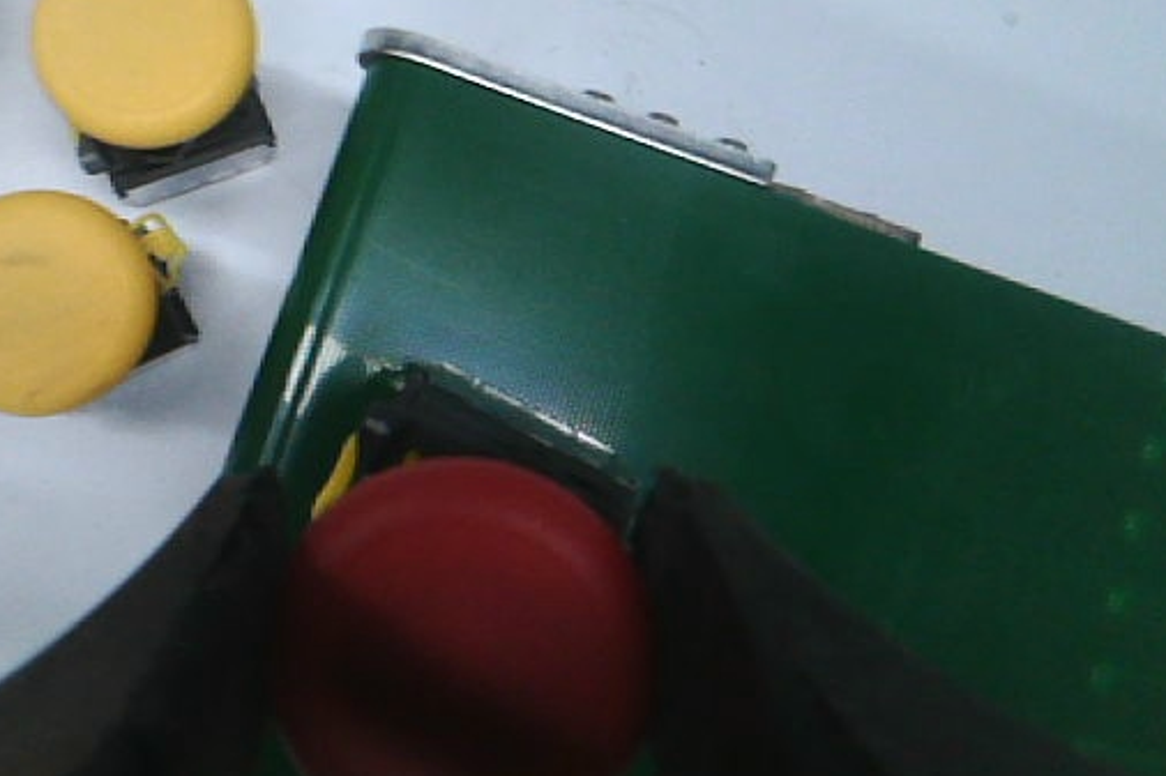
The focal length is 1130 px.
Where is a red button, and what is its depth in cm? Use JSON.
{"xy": [464, 682], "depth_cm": 11.1}
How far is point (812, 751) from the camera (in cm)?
7.9
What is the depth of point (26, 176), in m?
0.265
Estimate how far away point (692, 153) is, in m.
0.214
